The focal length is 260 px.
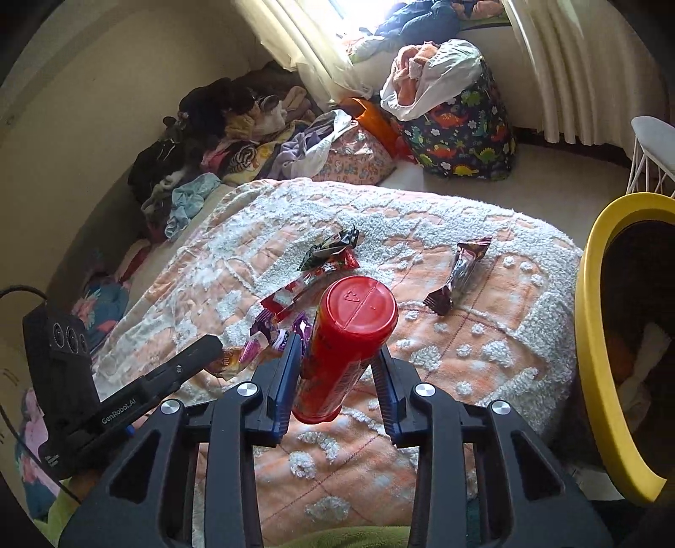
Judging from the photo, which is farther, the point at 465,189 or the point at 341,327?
the point at 465,189

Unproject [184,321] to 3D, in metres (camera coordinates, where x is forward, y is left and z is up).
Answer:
(0.394, 0.265, -0.077)

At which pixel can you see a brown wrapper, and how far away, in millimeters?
[462, 270], 188 millimeters

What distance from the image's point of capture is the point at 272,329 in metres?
0.234

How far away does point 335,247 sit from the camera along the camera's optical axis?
0.861 ft

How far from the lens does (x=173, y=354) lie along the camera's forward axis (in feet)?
1.128

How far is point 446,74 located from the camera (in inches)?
25.02

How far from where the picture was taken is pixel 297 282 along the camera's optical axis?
10.60 inches

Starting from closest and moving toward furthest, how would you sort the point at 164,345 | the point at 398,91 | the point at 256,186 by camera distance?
the point at 164,345 < the point at 256,186 < the point at 398,91

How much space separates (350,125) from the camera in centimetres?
122.4

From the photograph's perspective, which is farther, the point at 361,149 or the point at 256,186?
the point at 361,149

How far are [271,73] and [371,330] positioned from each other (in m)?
1.997

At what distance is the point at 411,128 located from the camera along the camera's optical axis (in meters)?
0.941

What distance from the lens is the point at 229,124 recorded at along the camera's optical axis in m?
1.325

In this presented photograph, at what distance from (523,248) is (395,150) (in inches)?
57.30

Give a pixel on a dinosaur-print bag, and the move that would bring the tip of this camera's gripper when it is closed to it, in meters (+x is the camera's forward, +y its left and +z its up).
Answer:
(464,139), offset (0.695, -0.505, 0.576)

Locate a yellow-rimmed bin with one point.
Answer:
[591, 337]

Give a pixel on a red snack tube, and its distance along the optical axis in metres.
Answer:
[350, 321], 0.082 metres

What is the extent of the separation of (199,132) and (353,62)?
107.3 cm

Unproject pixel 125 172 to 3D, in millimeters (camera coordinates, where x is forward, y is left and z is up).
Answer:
(1513, 1787, 888)

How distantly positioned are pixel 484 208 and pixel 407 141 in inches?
40.71
